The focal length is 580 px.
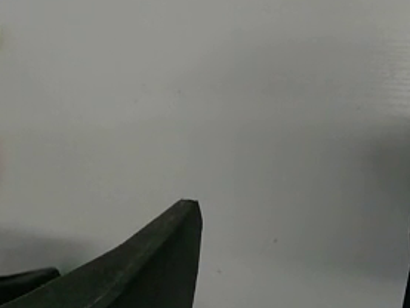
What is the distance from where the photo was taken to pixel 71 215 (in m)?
0.398

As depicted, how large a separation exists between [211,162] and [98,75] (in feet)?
0.299

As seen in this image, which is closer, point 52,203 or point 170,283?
point 170,283

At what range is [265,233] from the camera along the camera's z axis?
33.8cm

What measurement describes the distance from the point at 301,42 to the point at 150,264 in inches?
9.15

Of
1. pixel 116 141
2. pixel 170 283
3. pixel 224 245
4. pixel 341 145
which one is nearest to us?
pixel 170 283

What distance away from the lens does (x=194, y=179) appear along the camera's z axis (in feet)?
1.165

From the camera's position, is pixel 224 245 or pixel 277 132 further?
pixel 224 245

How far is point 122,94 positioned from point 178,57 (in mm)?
45

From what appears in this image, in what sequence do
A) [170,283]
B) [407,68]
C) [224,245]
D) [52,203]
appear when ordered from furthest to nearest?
[52,203] → [224,245] → [407,68] → [170,283]

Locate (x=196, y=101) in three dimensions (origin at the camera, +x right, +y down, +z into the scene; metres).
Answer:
(-0.004, -0.031, 0.348)

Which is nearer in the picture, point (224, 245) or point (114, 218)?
point (224, 245)

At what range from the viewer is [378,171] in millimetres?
304

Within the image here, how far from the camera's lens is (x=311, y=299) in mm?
330

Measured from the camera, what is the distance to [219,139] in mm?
344

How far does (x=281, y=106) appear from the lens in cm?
32.5

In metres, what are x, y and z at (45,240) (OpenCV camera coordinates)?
(-0.102, 0.056, 0.410)

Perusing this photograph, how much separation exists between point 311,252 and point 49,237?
17.9cm

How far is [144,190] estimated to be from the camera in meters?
0.371

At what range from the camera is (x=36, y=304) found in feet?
0.297

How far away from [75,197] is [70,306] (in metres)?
0.314

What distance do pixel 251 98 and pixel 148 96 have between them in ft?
0.217

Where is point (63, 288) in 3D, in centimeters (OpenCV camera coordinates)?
(-2.1, 2.1, 9.6)
